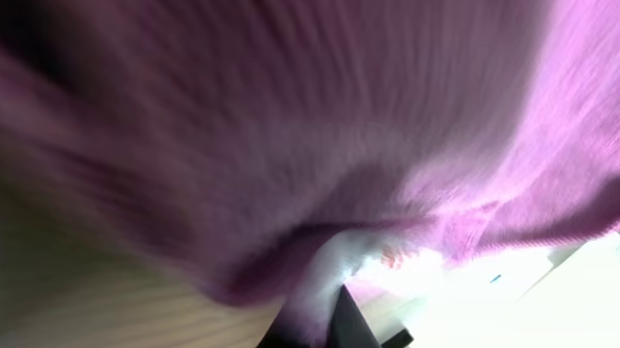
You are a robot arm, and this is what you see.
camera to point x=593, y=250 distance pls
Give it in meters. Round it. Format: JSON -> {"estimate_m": 2.64}
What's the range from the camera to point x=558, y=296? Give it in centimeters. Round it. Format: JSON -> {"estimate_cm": 263}
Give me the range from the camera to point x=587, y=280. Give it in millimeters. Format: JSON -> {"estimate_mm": 2583}
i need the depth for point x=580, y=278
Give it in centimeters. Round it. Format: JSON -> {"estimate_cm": 261}
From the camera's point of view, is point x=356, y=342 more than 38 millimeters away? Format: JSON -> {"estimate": true}
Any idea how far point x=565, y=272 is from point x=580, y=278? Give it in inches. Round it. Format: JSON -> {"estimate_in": 4}
